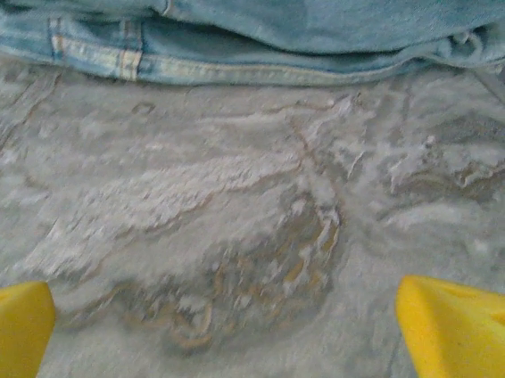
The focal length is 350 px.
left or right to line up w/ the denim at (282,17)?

Right, judging by the image.

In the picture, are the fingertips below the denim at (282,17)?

Yes.

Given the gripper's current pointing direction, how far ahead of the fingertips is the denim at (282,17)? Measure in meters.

It's 0.191 m.

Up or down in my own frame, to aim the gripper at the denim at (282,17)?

You'd move up.

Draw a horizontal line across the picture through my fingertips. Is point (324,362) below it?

Yes.

